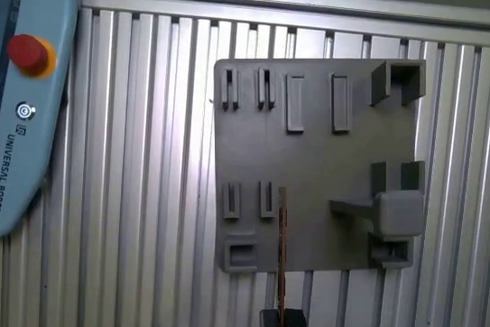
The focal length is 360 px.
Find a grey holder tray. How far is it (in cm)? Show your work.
Location: (321, 129)
Opposite edges: (319, 60), (319, 269)
Size in the image = 269 − 60 = 209 px
Physical size ≈ 21.4 cm
Distance = focal length × physical size / size in the image = 360 × 21.4 / 209 = 36.9 cm
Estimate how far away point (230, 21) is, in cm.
36.0
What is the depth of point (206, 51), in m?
0.36
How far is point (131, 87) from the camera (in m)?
0.36
